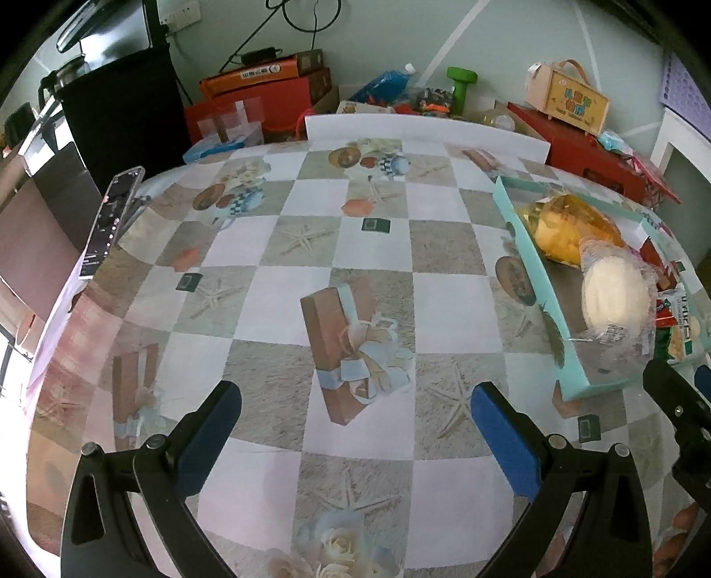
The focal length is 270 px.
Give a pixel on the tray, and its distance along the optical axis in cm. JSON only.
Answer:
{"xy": [533, 284], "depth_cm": 18.8}

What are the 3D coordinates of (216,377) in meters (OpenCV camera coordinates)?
(-0.092, 0.048, 0.162)

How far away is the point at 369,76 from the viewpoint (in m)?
0.493

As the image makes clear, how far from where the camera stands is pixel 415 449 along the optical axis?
0.134 m

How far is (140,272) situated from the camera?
0.212 meters

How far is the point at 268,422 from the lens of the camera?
14.6 centimetres

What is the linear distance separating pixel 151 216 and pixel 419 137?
1.253 feet

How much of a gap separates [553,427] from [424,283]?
140 mm

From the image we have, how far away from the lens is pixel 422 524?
108mm

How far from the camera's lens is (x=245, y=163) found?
1.038ft

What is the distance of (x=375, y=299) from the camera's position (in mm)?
190

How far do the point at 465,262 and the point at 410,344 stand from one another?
8.8cm

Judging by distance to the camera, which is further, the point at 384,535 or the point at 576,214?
the point at 576,214

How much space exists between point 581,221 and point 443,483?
7.63 inches

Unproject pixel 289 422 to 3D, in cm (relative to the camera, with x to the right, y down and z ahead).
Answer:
(-3.7, 6.8, 14.6)

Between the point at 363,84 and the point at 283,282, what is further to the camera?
the point at 363,84

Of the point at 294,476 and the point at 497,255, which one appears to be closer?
the point at 294,476

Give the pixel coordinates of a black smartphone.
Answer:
[111, 222]

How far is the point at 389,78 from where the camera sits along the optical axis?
43.7cm
